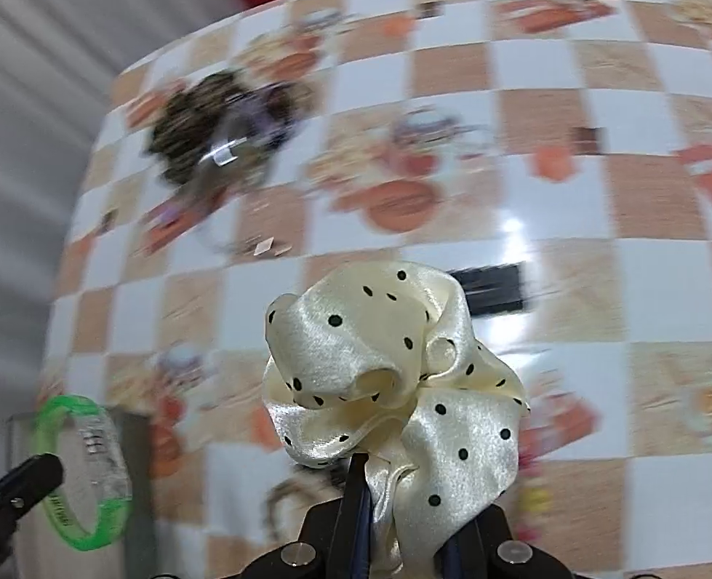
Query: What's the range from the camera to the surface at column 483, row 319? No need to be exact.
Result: Around 0.25 metres.
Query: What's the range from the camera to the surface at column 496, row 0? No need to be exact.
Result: Around 0.33 metres.
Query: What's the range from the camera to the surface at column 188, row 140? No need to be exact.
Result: Around 0.34 metres.
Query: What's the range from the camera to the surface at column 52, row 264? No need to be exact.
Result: Around 0.62 metres.
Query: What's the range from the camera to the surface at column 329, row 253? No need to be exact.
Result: Around 0.30 metres.
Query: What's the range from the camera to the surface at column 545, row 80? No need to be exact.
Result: Around 0.29 metres.
